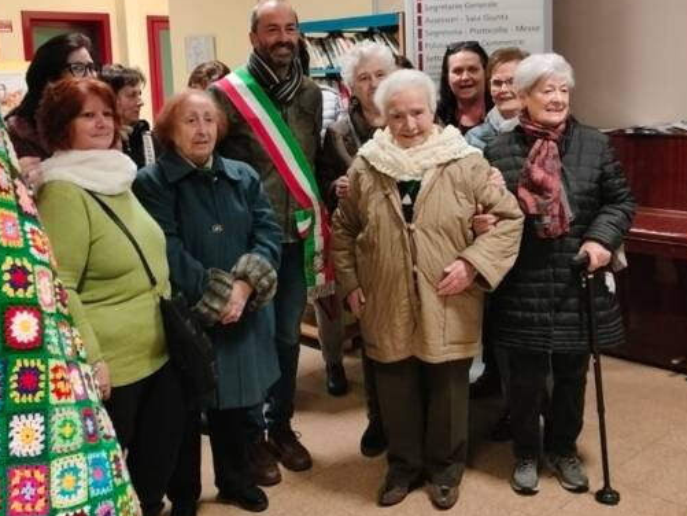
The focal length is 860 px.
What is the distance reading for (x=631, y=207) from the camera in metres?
2.56

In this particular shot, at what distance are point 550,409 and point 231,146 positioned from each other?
1334 mm

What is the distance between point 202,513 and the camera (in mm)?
2637

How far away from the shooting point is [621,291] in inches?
157

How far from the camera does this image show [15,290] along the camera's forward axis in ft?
3.77

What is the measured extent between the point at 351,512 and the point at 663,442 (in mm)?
1203

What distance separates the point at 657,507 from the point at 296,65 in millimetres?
1794

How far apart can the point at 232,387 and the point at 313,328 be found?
83.9 inches

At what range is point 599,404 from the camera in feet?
8.52

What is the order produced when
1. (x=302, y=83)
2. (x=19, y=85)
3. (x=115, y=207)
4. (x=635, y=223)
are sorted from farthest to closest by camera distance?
(x=19, y=85) > (x=635, y=223) > (x=302, y=83) > (x=115, y=207)

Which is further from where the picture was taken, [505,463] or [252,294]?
[505,463]

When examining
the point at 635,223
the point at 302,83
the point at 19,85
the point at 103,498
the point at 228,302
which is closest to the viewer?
the point at 103,498

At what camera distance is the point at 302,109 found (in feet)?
9.44

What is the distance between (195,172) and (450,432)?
3.58 feet

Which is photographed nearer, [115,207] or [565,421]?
[115,207]

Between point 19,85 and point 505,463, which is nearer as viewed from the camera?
point 505,463

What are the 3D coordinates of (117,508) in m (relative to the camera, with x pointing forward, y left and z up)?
(1.27, 0.33, -0.37)

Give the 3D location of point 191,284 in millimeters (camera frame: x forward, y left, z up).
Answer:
(2335, 414, -73)

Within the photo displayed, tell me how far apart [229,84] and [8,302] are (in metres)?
1.74

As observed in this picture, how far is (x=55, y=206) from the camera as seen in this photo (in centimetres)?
188

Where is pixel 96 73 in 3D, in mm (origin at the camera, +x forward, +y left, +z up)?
(2356, 678, 507)

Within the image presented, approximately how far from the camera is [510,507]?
2626 mm

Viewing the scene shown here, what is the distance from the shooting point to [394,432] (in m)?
2.65
